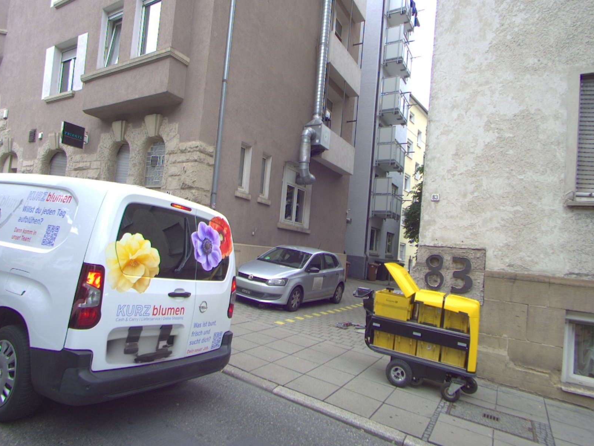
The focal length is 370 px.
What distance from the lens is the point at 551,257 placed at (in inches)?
197

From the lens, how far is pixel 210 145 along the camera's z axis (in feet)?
28.7

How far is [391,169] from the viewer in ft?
71.6

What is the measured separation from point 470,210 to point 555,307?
1604 mm

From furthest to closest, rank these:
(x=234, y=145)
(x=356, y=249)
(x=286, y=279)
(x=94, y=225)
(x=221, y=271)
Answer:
(x=356, y=249), (x=234, y=145), (x=286, y=279), (x=221, y=271), (x=94, y=225)

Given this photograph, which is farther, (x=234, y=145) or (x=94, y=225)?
(x=234, y=145)

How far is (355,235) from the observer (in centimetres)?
1996

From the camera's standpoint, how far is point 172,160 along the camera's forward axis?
8.86m

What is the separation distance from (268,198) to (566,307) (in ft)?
25.4

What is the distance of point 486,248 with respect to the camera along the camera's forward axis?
17.6 feet

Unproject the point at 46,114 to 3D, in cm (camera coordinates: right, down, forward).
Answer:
(-863, -358, 1237)

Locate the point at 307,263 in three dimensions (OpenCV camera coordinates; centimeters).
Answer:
(29, 111, 1050)

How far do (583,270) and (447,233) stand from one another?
1.67 m

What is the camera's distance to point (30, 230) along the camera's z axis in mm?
2772

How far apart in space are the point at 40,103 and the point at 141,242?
13.3 metres

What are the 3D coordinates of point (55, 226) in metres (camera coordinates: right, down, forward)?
(-1.80, 0.02, 2.66)

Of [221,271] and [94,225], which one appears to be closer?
[94,225]

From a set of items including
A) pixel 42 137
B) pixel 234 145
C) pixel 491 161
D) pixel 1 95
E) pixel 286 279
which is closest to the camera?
pixel 491 161

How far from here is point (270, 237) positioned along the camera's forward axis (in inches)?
438

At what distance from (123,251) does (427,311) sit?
3.59 meters

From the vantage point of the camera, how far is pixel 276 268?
27.6 ft

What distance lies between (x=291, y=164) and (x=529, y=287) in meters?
8.61
